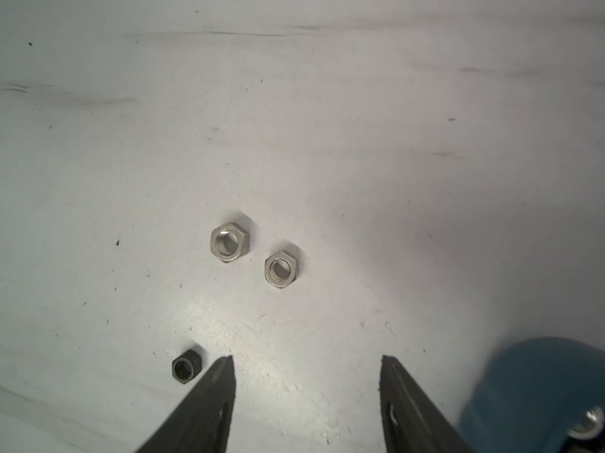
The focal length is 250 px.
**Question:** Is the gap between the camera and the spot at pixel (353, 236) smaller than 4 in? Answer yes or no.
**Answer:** no

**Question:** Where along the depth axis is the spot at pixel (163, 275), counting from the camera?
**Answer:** around 7.6 in

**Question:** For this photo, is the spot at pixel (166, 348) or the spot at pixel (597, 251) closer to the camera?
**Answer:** the spot at pixel (597, 251)

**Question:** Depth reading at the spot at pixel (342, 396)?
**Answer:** around 6.7 in

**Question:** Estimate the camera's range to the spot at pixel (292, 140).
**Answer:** around 7.1 in

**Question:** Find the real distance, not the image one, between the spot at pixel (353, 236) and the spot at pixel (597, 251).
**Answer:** around 5.7 in

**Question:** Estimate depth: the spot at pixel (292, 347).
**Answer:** around 6.9 in

